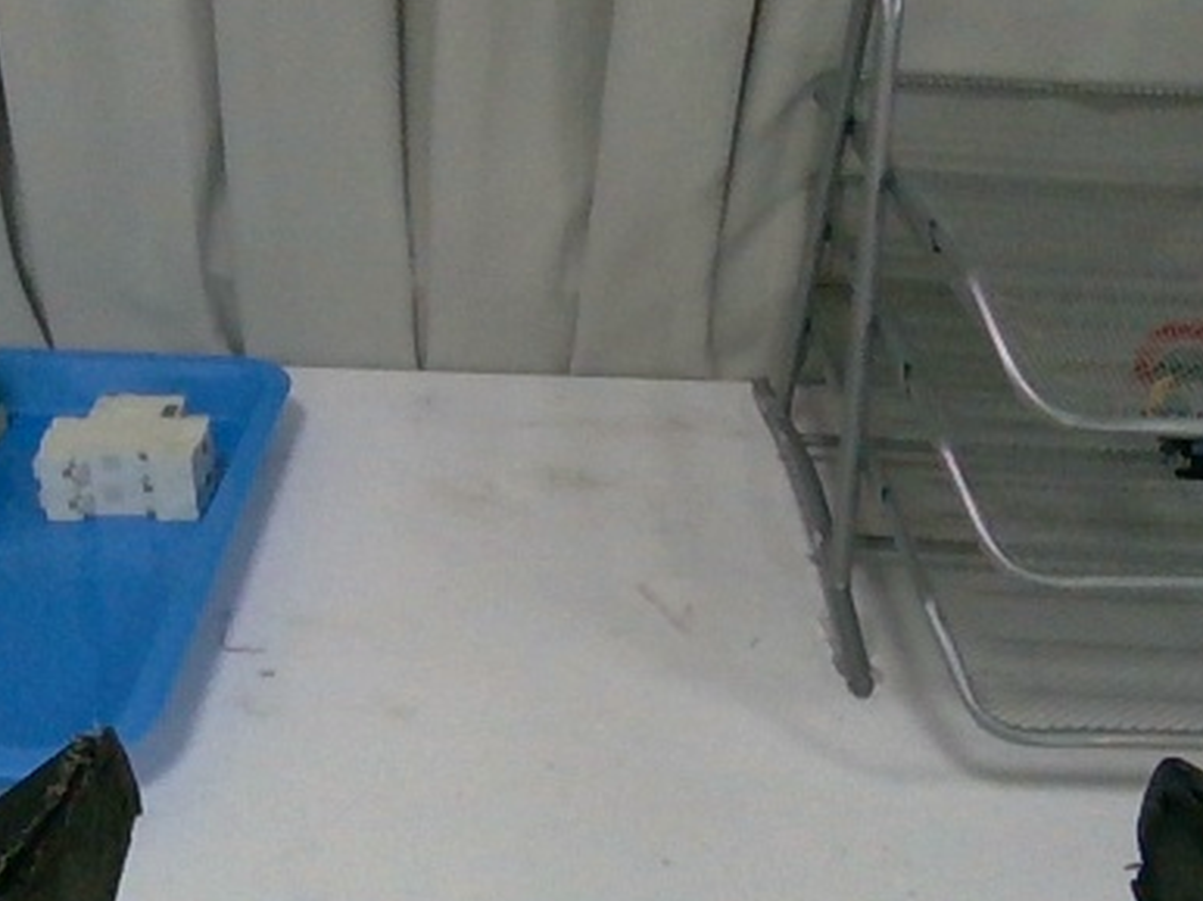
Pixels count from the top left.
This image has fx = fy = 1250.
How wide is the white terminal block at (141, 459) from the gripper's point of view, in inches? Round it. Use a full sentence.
The physical width of the white terminal block at (141, 459) comes out to 3 inches.
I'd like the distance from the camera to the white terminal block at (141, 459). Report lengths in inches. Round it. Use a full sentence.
The white terminal block at (141, 459) lies at roughly 23 inches from the camera.
